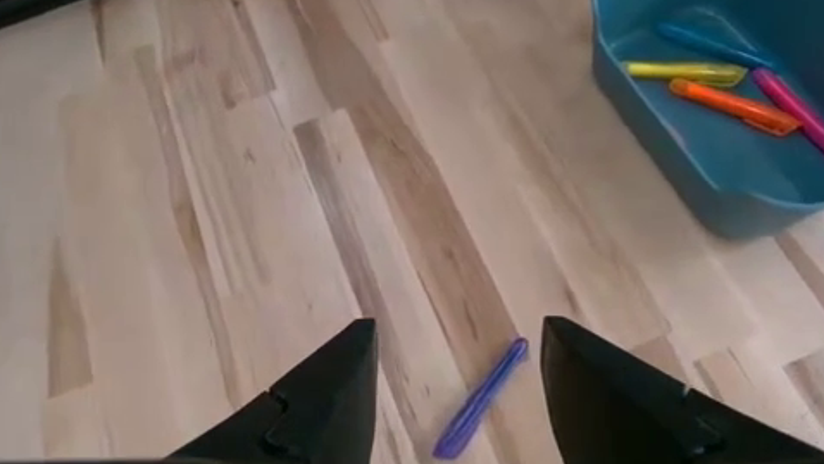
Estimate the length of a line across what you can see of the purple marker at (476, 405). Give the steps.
Real size ≈ 8.8 cm
Edge pixels: (441, 459), (521, 339)
Size in pixels = √((521 − 441)² + (459 − 339)²) = 144 px
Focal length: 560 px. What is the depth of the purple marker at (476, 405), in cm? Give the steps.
Distance = focal length × real size / size in pixels = 560 × 8.8 / 144 = 34.2 cm
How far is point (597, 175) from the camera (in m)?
0.39
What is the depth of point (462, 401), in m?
0.34
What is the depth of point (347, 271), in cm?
38.3
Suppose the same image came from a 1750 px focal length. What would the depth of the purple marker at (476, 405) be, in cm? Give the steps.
Distance = focal length × real size / size in pixels = 1750 × 8.8 / 144 = 106.9 cm
